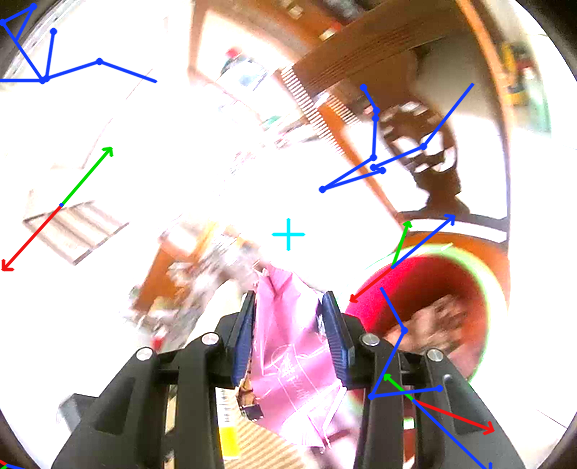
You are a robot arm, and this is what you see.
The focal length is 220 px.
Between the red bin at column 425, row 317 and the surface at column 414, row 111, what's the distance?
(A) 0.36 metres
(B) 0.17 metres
A
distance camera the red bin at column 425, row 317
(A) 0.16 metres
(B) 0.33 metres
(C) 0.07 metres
B
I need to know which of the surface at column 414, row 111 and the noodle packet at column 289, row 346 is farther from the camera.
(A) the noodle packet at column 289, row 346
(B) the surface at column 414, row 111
B
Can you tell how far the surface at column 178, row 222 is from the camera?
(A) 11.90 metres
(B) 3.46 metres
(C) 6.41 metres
B
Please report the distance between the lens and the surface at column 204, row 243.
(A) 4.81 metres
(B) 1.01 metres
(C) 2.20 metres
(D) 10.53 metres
C
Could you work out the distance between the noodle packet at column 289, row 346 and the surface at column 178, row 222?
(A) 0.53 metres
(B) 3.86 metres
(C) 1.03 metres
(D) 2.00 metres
B
